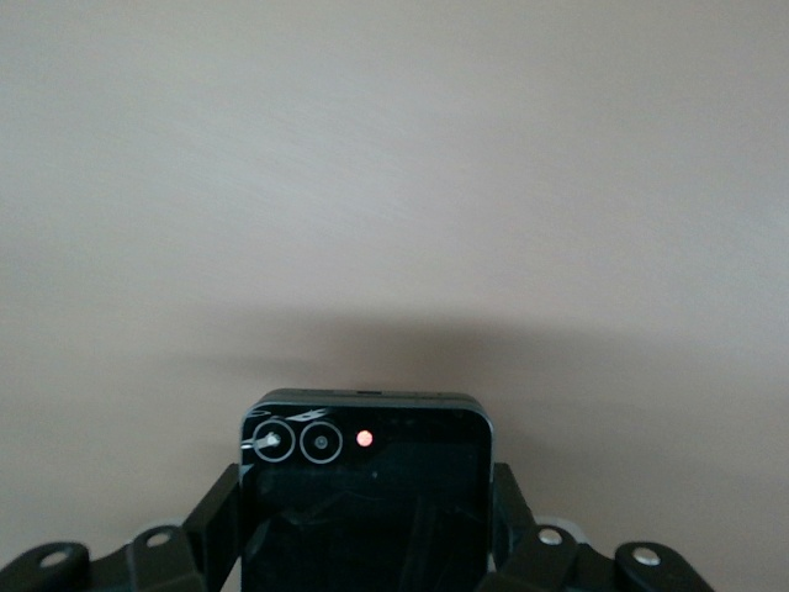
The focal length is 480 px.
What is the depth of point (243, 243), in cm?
20.8
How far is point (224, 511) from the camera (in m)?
0.131
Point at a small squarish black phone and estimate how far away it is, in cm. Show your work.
Position in the image: (365, 484)
Edge pixels: (241, 490), (490, 490)
Span in pixels = 490 - 241 = 249 px
True span ≈ 7.0 cm
Depth = focal length * true span / span in pixels = 480 * 7.0 / 249 = 13.5 cm
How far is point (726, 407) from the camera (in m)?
0.217
